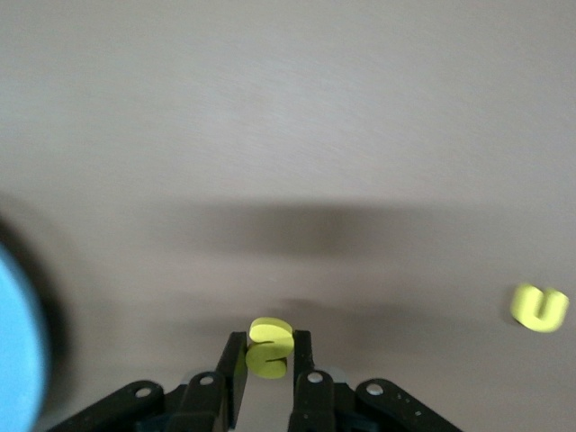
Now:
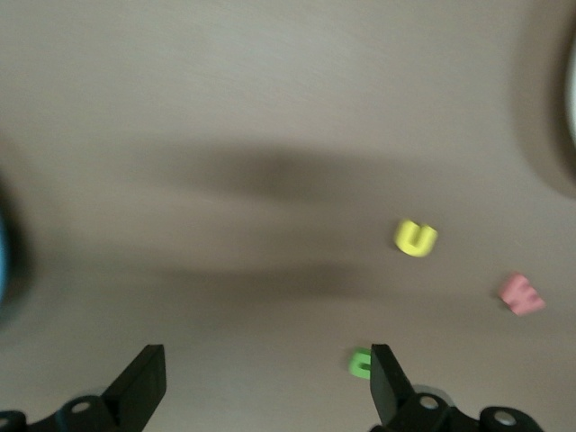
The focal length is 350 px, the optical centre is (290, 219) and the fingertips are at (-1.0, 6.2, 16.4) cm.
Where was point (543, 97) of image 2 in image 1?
out of view
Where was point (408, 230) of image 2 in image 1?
[529, 299]
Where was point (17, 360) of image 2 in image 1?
out of view
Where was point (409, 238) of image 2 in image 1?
[533, 309]
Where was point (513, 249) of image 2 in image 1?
out of view
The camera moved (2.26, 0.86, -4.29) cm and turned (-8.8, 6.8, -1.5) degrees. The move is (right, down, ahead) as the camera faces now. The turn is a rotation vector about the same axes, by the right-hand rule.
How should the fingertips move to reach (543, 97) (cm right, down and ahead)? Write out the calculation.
In image 1: out of view, so can't triangulate
Estimated depth ≈ 23.5 cm
Right of the camera ≈ 17.2 cm
Down from the camera ≈ -8.3 cm
Offset = (right, down, depth) − fingertips = (17.2, -8.3, 23.5) − (-1.0, 6.2, 16.4) = (18.2, -14.5, 7.1) cm
Would the fingertips close on that exact spot? no
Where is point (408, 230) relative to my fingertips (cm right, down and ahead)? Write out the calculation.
In image 1: (529, 299)
Lens distortion: small
With the camera's turn undone = (529, 299) rotated by (8.8, -6.8, 1.5) degrees = (467, 246)
Shift in x = 467 − 408 = 59 px
Pixels from centre = 467 − 290 = 177 px
Depth = (focal length × move right − pixels from centre × move ahead) ÷ shift = (350 × 2.26 − 177 × (-4.29)) ÷ 59 = (791 − (-759.33)) ÷ 59 = 1550.33 ÷ 59 = 26.3 cm
Right of the camera = (x − centre x) × depth ÷ focal length = (408 − 290) × 26.3 ÷ 350 = 8.9 cm
Down from the camera = (y − centre y) × depth ÷ focal length = (230 − 219) × 26.3 ÷ 350 = 0.8 cm
Offset = (right, down, depth) − fingertips = (8.9, 0.8, 26.3) − (-1.0, 6.2, 16.4) = (9.9, -5.4, 9.9) cm
Would the fingertips close on that exact spot? no
